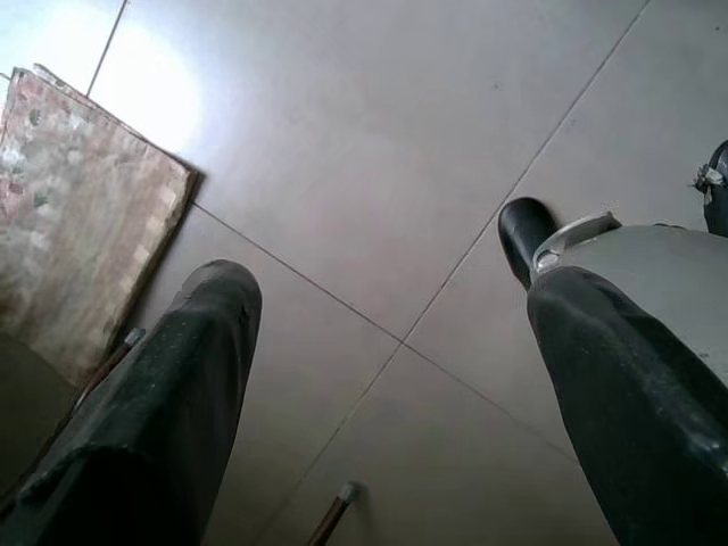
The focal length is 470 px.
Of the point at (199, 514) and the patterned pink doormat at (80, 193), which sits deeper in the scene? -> The patterned pink doormat at (80, 193)
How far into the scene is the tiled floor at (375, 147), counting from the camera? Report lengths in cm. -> Approximately 60.8 cm
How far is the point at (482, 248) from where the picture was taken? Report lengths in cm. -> Approximately 61.9 cm
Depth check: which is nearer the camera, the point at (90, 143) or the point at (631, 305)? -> The point at (631, 305)
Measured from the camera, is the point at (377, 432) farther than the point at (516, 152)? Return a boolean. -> True
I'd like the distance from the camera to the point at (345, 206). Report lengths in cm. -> Approximately 63.3 cm
